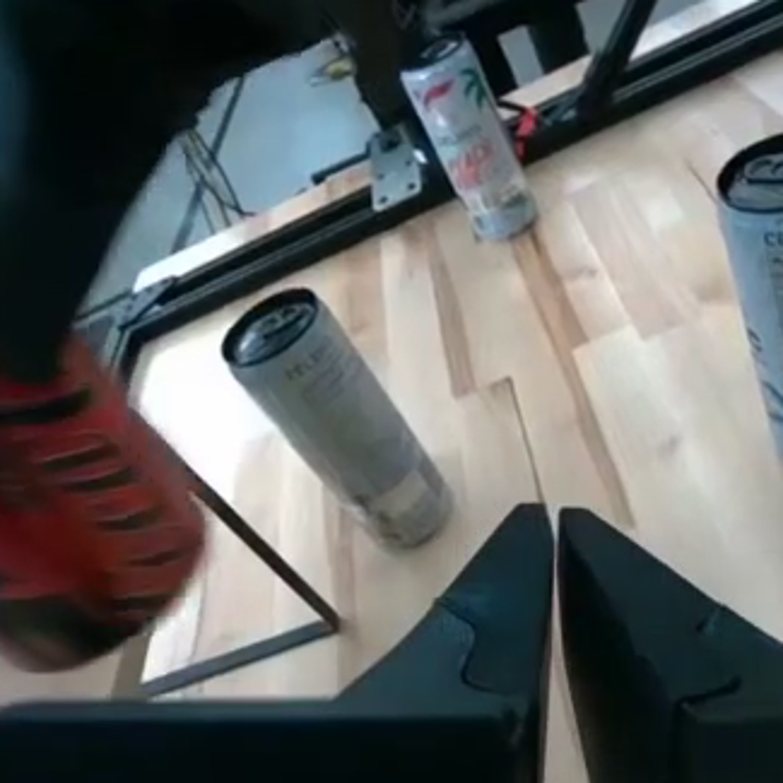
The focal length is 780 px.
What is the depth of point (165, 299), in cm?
80.6
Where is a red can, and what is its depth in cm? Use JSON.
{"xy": [1, 480], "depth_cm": 17.5}
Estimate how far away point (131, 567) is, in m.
0.207
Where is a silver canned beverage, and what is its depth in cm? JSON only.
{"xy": [444, 80], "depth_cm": 55.9}
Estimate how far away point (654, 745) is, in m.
0.065
